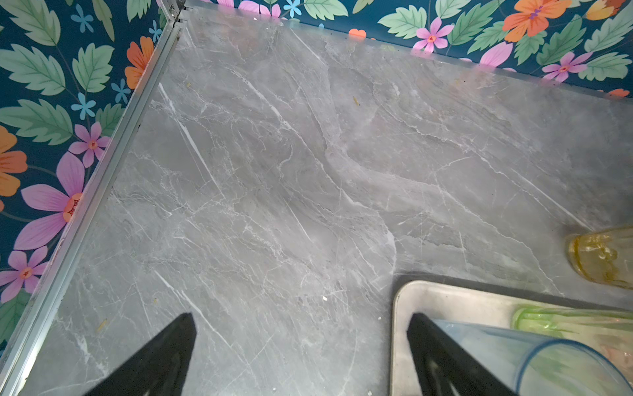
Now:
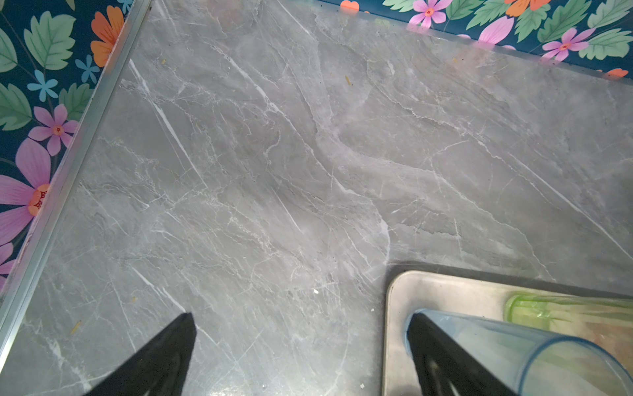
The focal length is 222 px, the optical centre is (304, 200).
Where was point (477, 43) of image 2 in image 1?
[479, 66]
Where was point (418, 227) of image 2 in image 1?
[423, 239]
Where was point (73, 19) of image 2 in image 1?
[112, 48]
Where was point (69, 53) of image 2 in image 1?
[107, 78]
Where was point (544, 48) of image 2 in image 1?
[544, 70]
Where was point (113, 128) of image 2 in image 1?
[142, 143]
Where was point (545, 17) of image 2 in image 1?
[542, 42]
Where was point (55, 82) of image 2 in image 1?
[94, 103]
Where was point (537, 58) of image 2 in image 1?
[537, 79]
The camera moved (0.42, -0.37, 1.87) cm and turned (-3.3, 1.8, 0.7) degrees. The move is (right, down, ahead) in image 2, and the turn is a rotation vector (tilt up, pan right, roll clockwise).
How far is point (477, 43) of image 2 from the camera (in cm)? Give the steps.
In image 1: (479, 66)
Lens distortion: small, but non-square pixels can throw off triangulation
Depth by eye ≈ 37.5 cm
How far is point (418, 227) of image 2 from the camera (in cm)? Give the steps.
In image 1: (423, 239)
Lens distortion: small
With the camera's turn undone = (423, 239) rotated by (3.3, -1.8, -0.7) degrees = (414, 224)
Shift in x = 414 - 418 = -4 px, too small to triangulate
Depth by eye ≈ 29.0 cm
